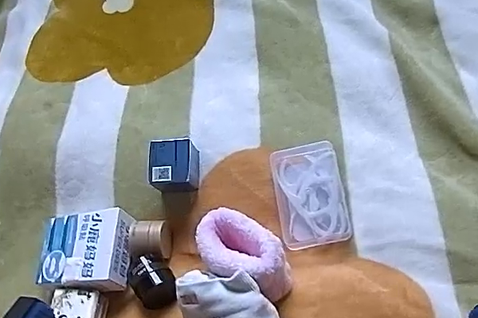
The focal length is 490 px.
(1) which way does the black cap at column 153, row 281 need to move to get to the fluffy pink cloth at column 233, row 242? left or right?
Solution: right
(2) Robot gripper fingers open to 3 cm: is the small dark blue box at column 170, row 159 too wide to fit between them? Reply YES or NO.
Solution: YES
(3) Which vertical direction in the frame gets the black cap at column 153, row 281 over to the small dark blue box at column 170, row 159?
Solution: up
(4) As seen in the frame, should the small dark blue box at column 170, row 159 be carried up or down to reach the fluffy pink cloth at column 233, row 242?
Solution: down
